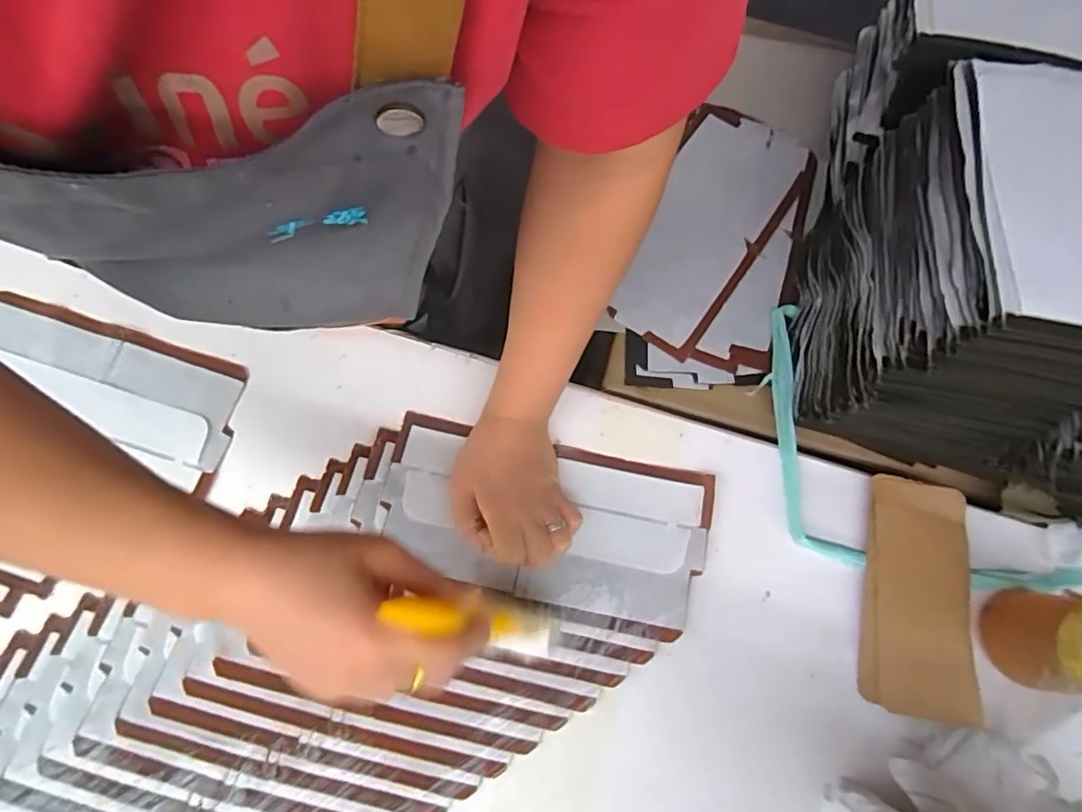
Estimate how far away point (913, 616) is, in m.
0.408
